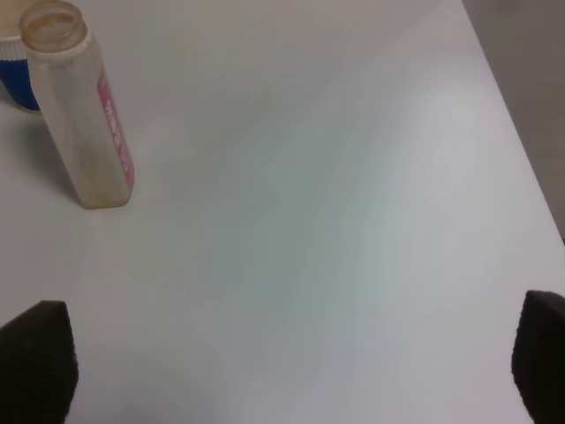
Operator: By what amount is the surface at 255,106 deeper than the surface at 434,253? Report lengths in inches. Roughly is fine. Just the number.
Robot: 4
